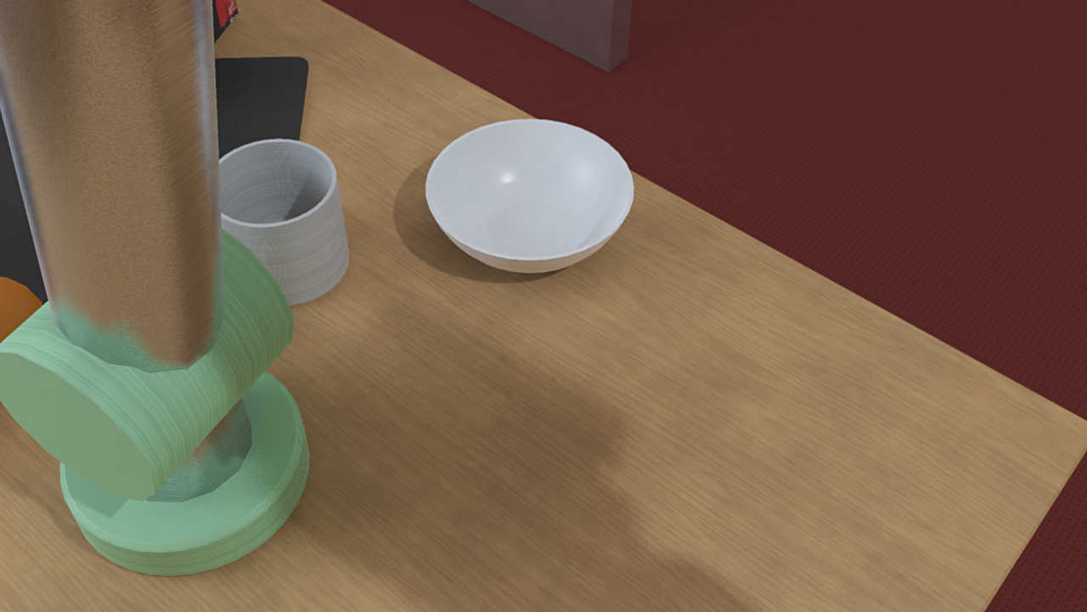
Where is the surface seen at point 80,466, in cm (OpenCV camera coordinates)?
(-25.2, 8.7, 62.7)

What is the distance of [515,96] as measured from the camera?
218.1 cm

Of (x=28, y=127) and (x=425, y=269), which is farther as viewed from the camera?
(x=425, y=269)

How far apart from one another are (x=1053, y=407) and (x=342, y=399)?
47.2cm

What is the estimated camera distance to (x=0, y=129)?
0.936 m

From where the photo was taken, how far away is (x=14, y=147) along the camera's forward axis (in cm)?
46.7

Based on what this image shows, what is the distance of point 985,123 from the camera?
2.147 metres

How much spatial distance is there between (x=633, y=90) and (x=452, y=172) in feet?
4.566

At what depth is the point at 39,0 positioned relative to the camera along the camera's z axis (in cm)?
38.5

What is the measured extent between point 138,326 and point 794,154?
5.556 ft

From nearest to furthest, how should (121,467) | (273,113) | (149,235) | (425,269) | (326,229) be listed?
(149,235) < (121,467) < (326,229) < (425,269) < (273,113)

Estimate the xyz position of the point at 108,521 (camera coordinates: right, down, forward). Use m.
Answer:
(-0.249, 0.123, 0.658)

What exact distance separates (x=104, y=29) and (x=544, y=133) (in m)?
0.512

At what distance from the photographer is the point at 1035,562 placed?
1535mm

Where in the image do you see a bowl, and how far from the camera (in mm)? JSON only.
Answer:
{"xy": [529, 194], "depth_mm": 890}

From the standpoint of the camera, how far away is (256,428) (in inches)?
27.67

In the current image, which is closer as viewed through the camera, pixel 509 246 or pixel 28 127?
pixel 28 127

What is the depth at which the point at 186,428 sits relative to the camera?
1.945ft
